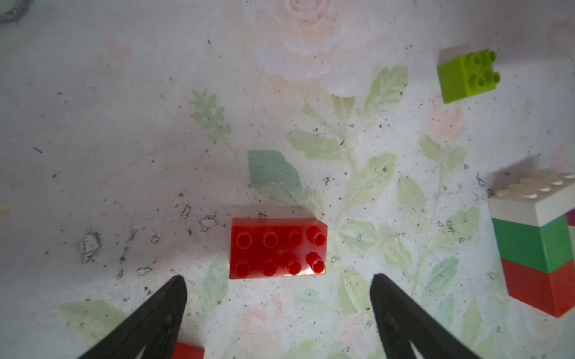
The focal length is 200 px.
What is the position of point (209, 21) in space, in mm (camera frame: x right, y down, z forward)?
(-49, -98, 139)

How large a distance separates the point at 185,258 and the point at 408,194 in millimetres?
181

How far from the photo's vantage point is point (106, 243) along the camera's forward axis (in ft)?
0.42

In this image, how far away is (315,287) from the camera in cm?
15.6

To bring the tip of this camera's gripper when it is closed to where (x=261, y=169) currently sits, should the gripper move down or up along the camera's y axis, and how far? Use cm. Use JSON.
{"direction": "up", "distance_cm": 5.4}

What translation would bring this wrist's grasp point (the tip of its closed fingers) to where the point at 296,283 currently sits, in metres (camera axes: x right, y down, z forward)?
(0.011, 0.027, 0.058)

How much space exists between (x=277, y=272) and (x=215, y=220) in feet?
0.17

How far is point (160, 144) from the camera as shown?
0.13 meters

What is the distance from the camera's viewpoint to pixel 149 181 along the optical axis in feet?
0.43

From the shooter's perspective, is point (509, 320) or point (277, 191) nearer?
point (277, 191)

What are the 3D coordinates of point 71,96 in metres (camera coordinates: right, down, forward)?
(-0.128, -0.044, 0.123)

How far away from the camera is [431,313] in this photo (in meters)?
0.18

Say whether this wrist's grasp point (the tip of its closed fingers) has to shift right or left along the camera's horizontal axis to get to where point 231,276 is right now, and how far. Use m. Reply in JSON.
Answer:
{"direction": "left", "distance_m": 0.031}

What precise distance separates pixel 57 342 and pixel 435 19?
0.36 meters

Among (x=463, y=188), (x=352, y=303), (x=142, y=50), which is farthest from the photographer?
(x=463, y=188)

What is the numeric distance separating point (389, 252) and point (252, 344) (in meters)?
0.13

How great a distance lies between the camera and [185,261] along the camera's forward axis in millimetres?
137

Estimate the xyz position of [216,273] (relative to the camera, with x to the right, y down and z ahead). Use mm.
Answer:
(-46, 65, 141)

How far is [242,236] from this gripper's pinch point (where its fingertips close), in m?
0.04

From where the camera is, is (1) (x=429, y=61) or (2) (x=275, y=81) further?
(1) (x=429, y=61)

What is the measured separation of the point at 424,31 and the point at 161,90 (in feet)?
0.71

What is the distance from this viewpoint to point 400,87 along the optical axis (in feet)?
0.56

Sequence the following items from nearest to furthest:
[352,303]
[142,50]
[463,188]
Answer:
1. [142,50]
2. [352,303]
3. [463,188]

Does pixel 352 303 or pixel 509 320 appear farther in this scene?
pixel 509 320

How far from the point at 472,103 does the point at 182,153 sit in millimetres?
253

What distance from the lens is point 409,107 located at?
0.566ft

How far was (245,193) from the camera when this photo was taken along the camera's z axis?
0.475 ft
